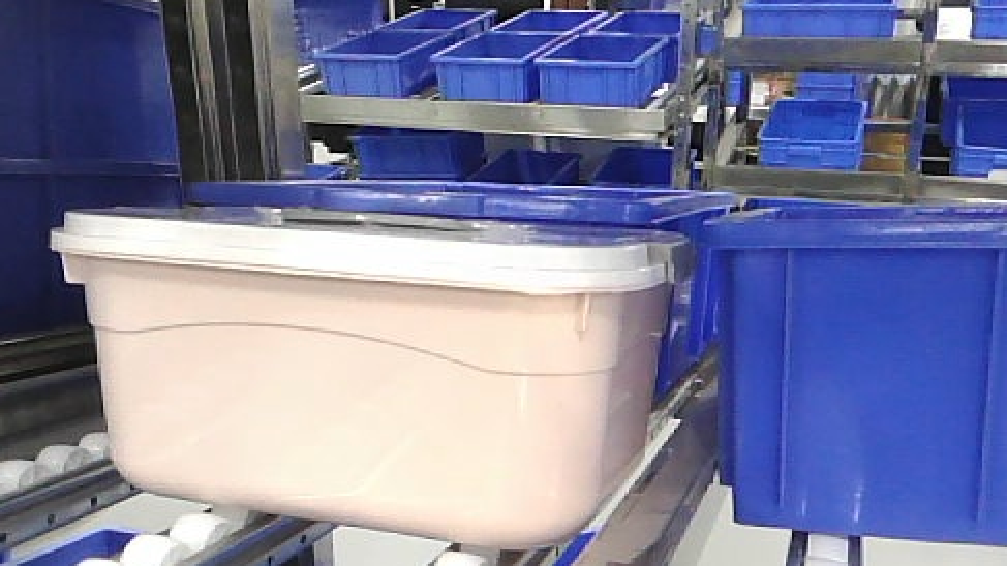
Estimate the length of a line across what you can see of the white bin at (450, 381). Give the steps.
Physical size ≈ 28.9 cm
Edge pixels: (97, 356), (652, 396)
Size in pixels = √((652 − 97)² + (396 − 356)²) = 556 px
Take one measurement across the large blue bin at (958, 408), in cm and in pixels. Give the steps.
Physical size ≈ 16.6 cm
Edge pixels: (958, 215), (958, 542)
Size in pixels = 542 − 215 = 327 px
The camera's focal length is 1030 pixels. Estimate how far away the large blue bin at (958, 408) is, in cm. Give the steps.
Distance = focal length × physical size ÷ size in pixels = 1030 × 16.6 ÷ 327 = 52.3 cm
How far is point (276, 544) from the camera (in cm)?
54.9
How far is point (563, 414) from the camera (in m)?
0.471
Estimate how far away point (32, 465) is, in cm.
61.6
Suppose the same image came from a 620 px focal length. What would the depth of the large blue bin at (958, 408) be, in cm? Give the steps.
Distance = focal length × physical size ÷ size in pixels = 620 × 16.6 ÷ 327 = 31.5 cm
